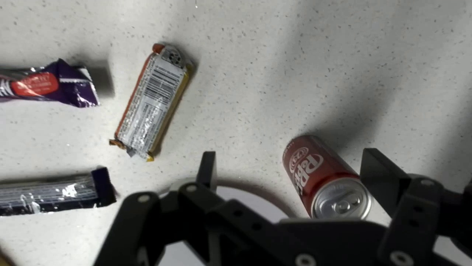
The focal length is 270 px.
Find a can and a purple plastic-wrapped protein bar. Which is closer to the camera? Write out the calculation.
Can: pixel (333, 193), depth ~ 22.2 cm
Purple plastic-wrapped protein bar: pixel (58, 82), depth ~ 24.9 cm
Depths: 22.2 < 24.9
Closer to the camera: can
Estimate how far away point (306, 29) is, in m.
0.280
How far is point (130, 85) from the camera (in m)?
0.285
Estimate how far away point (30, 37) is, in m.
0.263
